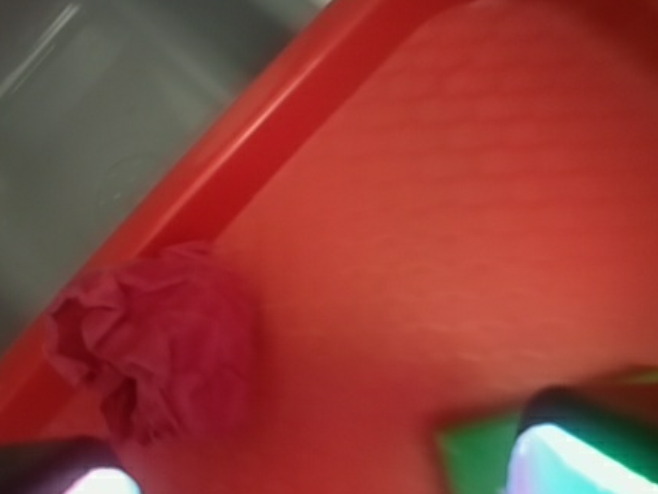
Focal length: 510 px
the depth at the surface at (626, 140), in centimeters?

That's 13.8 cm.

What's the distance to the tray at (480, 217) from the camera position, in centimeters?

That's 13.9 cm.

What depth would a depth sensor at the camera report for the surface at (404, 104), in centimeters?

It's about 14.5 cm away.

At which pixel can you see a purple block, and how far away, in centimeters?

There isn't a purple block in this view.

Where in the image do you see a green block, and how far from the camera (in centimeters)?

(476, 482), 12.3 cm

